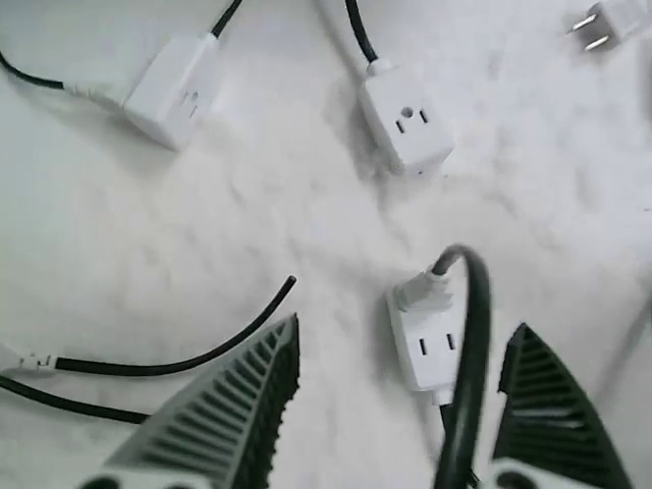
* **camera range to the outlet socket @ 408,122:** 21 cm.
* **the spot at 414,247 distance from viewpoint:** 22 cm.
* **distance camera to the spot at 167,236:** 22 cm.
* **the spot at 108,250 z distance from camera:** 22 cm.
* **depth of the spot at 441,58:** 23 cm.
